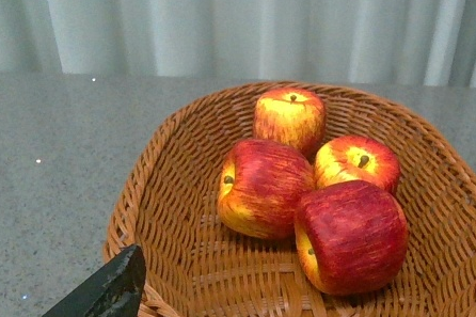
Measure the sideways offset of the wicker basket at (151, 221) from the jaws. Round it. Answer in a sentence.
The lateral offset of the wicker basket at (151, 221) from the gripper fingertips is 9cm to the left.
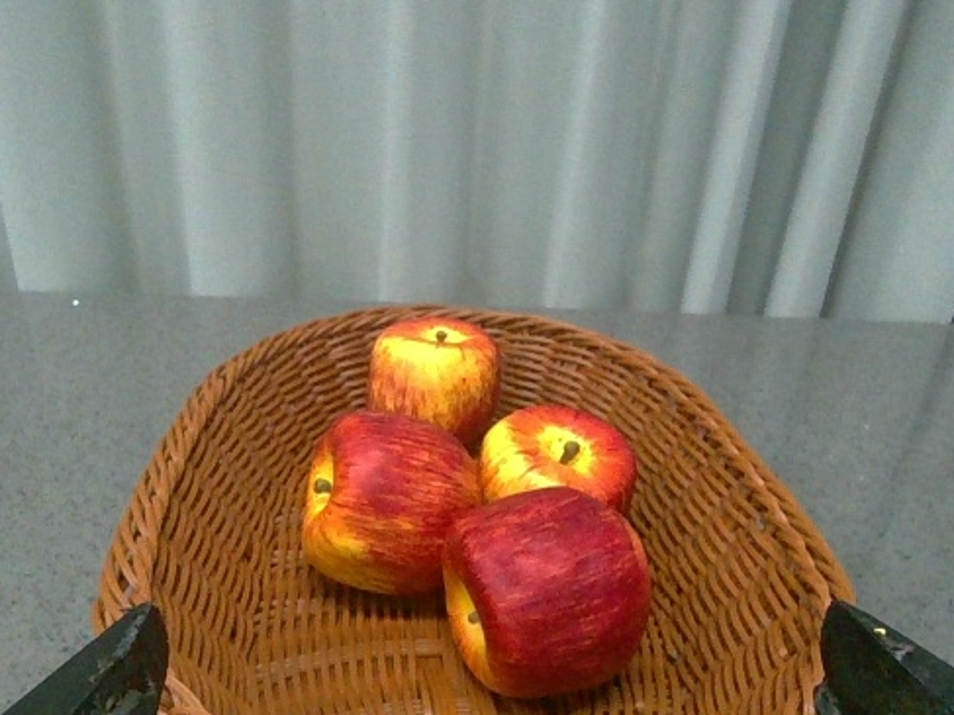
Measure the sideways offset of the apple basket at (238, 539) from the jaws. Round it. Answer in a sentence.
The lateral offset of the apple basket at (238, 539) from the gripper fingertips is 8cm to the left.
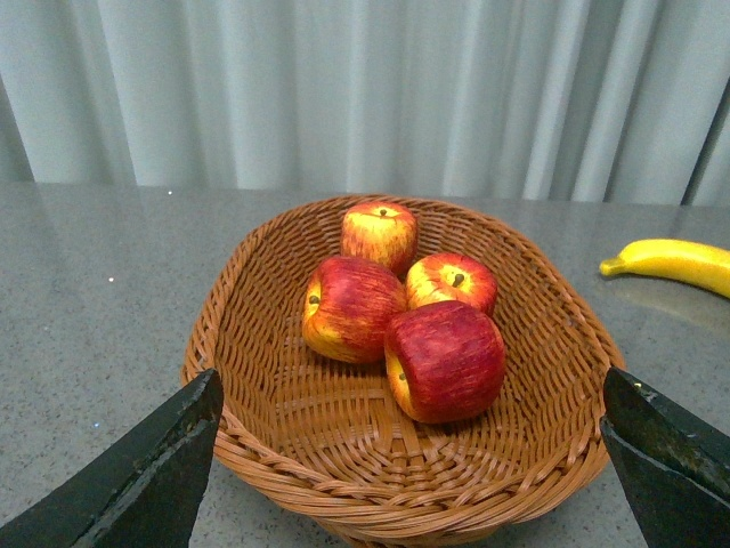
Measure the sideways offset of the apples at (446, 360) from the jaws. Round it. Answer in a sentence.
The lateral offset of the apples at (446, 360) from the gripper fingertips is 3cm to the right.
